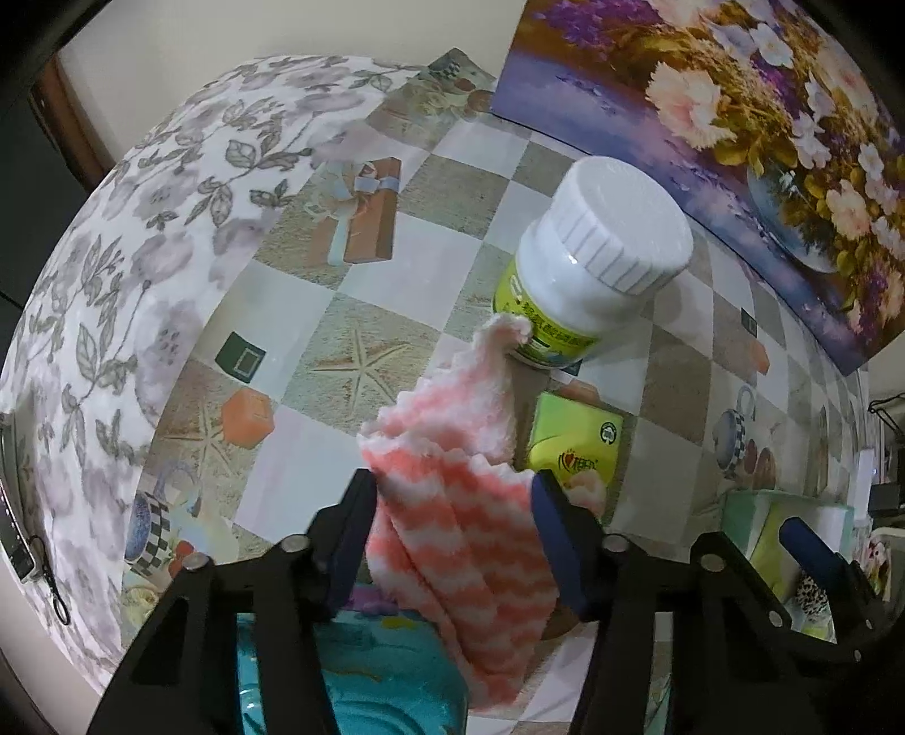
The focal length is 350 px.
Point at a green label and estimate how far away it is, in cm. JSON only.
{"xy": [554, 345], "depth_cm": 14.4}
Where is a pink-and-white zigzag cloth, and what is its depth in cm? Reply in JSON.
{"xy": [453, 544], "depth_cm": 11.8}
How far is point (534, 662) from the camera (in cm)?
14.3
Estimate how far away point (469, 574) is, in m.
0.117
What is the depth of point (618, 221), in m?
0.087
